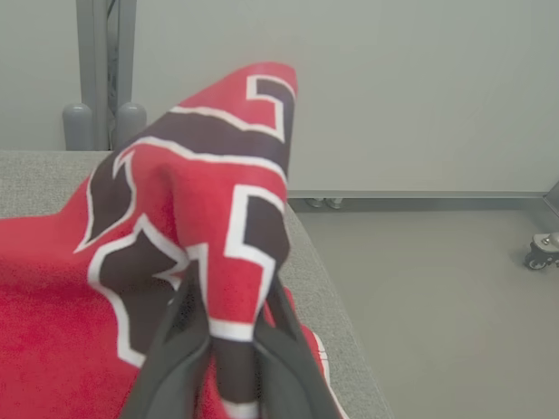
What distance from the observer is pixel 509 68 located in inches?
25.56

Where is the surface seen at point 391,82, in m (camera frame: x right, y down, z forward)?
(0.149, -0.170, 0.635)

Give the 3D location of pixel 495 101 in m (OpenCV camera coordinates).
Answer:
(0.304, -0.153, 0.685)

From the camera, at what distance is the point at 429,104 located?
2.198ft

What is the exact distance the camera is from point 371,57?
1.975 ft

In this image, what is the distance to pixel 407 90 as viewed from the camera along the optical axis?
64.7cm

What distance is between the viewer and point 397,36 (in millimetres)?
589

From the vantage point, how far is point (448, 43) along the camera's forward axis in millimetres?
608

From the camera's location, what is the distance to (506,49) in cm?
62.9

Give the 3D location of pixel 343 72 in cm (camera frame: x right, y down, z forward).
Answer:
(8.2, -17.9, 61.0)

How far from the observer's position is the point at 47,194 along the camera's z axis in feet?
0.956

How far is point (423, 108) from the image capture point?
672 millimetres
